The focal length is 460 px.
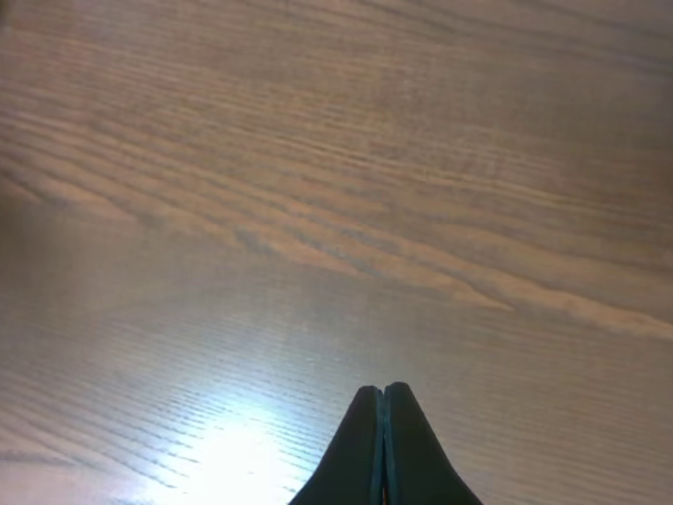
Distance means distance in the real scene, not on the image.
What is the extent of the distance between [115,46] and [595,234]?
40.7 cm

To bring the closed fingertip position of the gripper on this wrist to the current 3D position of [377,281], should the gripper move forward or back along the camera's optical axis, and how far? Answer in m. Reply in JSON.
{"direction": "forward", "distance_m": 0.231}

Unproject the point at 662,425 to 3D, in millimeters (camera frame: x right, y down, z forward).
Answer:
(212, 113, 276)

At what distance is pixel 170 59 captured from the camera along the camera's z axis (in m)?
0.38

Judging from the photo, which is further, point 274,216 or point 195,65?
point 195,65

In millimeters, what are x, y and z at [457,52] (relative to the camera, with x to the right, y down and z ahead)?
(93, -153, 338)

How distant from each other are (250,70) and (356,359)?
24.0cm

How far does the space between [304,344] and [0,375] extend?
23.8 cm

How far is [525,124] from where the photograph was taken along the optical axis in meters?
0.32

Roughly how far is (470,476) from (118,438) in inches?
9.90

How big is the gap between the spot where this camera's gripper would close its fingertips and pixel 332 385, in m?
0.23

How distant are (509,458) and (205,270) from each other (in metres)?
0.25

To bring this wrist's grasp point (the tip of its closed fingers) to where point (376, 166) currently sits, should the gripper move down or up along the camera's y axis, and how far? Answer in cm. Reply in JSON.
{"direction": "up", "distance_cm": 9.9}

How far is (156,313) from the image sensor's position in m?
0.35

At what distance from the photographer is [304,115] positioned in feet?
1.16

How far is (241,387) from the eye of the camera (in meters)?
0.33

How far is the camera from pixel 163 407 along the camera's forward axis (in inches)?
13.42

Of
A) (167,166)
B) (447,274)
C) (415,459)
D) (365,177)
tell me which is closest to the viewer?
(415,459)

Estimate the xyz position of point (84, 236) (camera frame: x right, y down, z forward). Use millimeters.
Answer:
(-195, -13, 373)

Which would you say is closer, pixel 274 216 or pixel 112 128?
pixel 274 216

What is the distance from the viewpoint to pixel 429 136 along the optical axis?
1.092 feet

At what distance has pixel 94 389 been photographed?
0.35 meters

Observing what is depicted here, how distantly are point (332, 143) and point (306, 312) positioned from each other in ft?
0.42

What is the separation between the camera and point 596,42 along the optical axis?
1.048 feet

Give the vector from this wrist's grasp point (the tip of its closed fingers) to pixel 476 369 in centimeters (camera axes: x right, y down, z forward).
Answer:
(8.7, 4.6, 20.9)

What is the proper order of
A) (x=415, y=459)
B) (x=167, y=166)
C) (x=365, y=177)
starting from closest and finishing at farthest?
1. (x=415, y=459)
2. (x=365, y=177)
3. (x=167, y=166)

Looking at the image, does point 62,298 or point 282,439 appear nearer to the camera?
point 282,439
